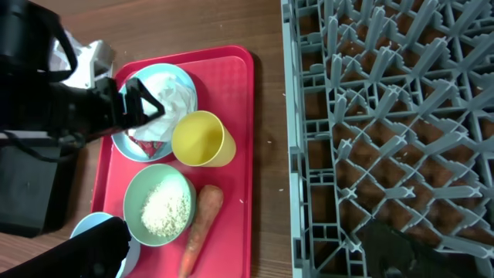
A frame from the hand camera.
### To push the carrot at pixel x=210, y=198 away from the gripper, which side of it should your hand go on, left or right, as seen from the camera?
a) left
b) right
b)

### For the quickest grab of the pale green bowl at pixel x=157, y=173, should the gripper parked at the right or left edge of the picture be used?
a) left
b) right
a)

